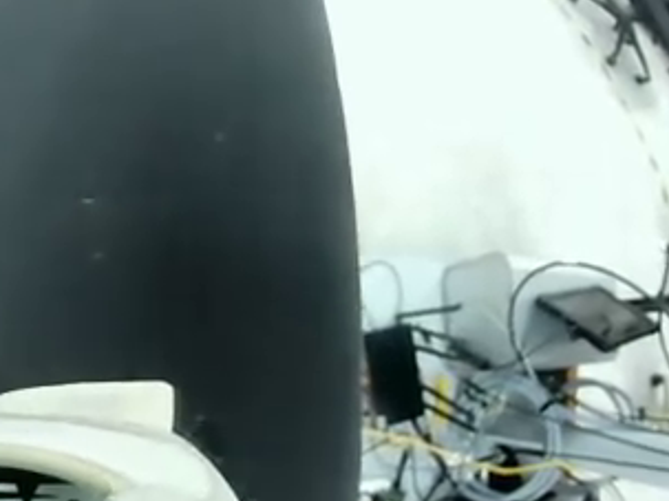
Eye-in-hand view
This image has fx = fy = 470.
> Compute the depth of the point at (12,162) in camera coordinates. (Unit: mm)
166 mm
> Compute the depth of the point at (219,491) in camera coordinates. (Unit: mm)
95 mm
> Compute the depth of the point at (29,484) in camera coordinates. (Unit: mm)
110 mm
> Compute the depth of the point at (506,484) in camera coordinates. (Unit: mm)
877 mm
> Compute the depth of the point at (491,336) in camera coordinates. (Unit: mm)
864 mm
